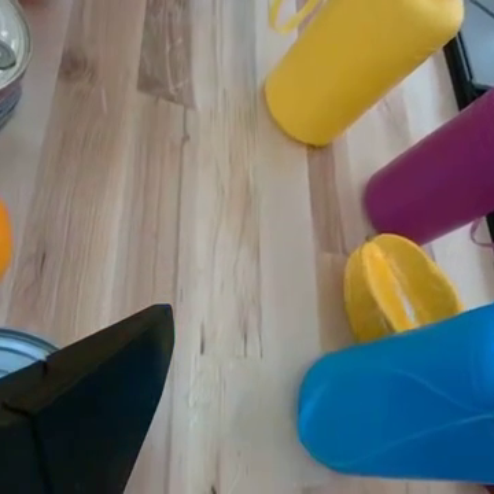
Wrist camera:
Operator: For the magenta bottle near (x=486, y=148), give the up-or-down offset from the gripper's boresight in the wrist image.
Robot: Up: 1.6 cm
Operator: Project the fingertip-to-yellow bottle near (x=361, y=56) vector onto the approach axis: how long is it?
Robot: 20.6 cm
Operator: Depth of the magenta bottle near (x=486, y=148) from the viewer?
Robot: 28.2 cm
Operator: Horizontal and vertical move so the jaws point at the yellow bottle near (x=361, y=56)?
Robot: Right: 3.1 cm, up: 7.0 cm
Operator: How far are you from the blue bottle near (x=445, y=400)? Measure from the fingertips.
Robot: 9.1 cm
